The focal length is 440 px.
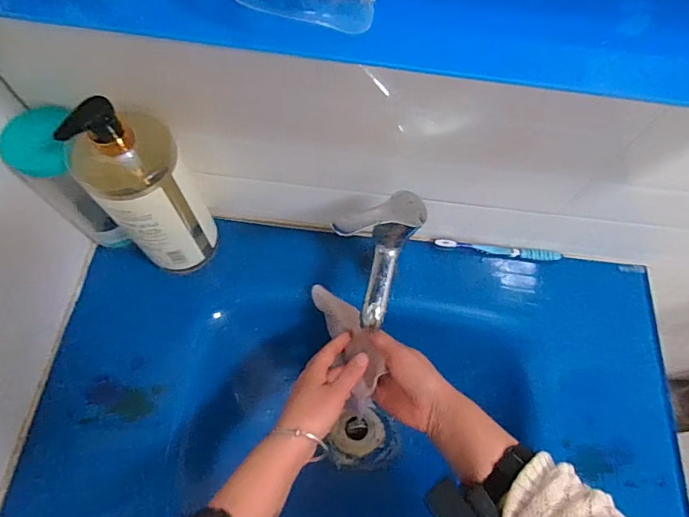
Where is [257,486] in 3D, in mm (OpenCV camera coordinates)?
(-73, 193, 372)

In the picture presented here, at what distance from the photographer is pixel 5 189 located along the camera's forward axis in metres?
0.439

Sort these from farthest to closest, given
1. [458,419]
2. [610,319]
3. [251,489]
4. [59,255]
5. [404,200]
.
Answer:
1. [610,319]
2. [59,255]
3. [404,200]
4. [458,419]
5. [251,489]

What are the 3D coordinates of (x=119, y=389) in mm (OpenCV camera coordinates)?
(-278, 163, 547)

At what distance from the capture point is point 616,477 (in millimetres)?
531

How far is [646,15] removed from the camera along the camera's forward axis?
11.71 inches

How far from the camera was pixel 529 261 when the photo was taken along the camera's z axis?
62.8cm

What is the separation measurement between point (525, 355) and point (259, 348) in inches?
14.37

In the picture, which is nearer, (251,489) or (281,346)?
(251,489)

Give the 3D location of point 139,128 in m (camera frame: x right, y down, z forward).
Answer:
(-0.219, -0.139, 0.474)

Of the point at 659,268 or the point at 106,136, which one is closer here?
the point at 106,136

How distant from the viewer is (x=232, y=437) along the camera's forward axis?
1.928 feet

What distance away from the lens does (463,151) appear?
49.8 cm

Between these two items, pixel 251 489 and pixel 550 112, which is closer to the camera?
pixel 251 489

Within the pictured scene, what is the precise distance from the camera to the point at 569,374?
586 millimetres

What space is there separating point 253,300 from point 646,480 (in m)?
0.547

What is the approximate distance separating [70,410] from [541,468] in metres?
0.517

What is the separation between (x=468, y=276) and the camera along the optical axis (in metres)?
0.617

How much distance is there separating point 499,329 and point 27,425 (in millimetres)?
594

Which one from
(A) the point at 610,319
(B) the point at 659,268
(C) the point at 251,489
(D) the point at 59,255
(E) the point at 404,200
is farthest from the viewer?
(B) the point at 659,268

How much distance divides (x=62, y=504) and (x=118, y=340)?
0.191 m

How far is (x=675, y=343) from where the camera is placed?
49.82 inches

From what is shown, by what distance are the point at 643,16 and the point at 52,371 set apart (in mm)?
682
